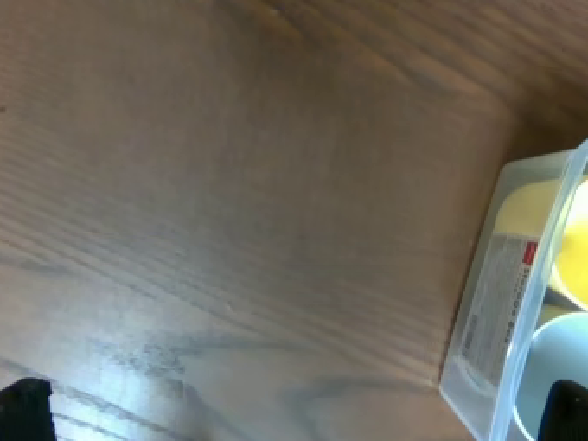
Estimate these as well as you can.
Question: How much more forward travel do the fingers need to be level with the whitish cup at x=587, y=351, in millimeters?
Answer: Something like 165 millimeters.

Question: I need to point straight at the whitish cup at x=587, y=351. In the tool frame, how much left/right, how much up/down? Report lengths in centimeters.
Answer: It's 15.9 centimeters to the right and 12.6 centimeters down.

